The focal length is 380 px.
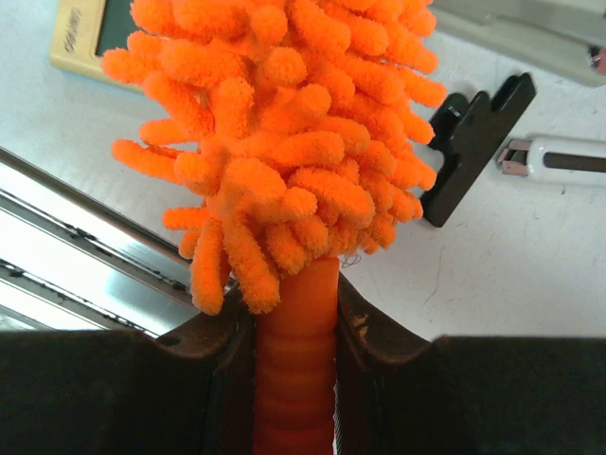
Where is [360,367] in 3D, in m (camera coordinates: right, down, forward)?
(0.010, 0.024, 0.067)

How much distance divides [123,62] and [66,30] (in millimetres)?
101

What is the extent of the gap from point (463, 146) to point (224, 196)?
0.526ft

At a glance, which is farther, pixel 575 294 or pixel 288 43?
pixel 575 294

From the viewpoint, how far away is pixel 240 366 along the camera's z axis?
0.254 feet

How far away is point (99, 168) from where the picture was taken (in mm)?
178

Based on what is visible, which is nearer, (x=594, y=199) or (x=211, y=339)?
(x=211, y=339)

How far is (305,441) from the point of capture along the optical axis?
0.327ft

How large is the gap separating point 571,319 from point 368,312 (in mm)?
240

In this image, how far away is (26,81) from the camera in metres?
0.17

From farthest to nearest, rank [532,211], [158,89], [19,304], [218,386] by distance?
[532,211] → [19,304] → [158,89] → [218,386]

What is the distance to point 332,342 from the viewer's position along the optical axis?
0.10 m

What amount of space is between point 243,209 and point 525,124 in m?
0.21

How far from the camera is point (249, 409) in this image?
9.2cm

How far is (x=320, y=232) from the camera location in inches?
3.38

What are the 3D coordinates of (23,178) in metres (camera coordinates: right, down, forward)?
(-0.128, -0.024, 0.170)

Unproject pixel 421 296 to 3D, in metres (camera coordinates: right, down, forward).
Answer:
(0.073, 0.040, 0.229)

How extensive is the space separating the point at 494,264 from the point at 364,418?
207mm

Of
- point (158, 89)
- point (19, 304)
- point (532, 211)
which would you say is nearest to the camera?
point (158, 89)

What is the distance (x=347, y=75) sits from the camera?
86 mm

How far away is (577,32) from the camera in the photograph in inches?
7.67

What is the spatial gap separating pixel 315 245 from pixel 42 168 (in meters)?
0.15

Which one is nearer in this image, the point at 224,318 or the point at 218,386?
the point at 218,386
